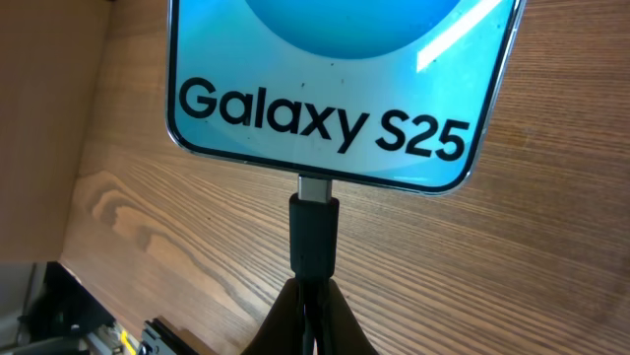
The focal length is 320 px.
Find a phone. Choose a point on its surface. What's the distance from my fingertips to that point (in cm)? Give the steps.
Where the fingertips would meet: at (311, 294), depth ~ 9.5 cm
Phone: at (331, 89), depth ~ 6.6 cm
Forward = object depth - fingertip depth = 6.6 - 9.5 = -2.9 cm
Right of the fingertips ~ 0.4 cm
Down from the fingertips ~ -5.3 cm
Distance = sqrt(forward**2 + right**2 + down**2) = sqrt((-2.9)**2 + 0.4**2 + (-5.3)**2) = 6.1 cm
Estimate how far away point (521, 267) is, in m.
0.249
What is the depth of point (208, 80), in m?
0.068
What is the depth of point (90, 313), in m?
1.823
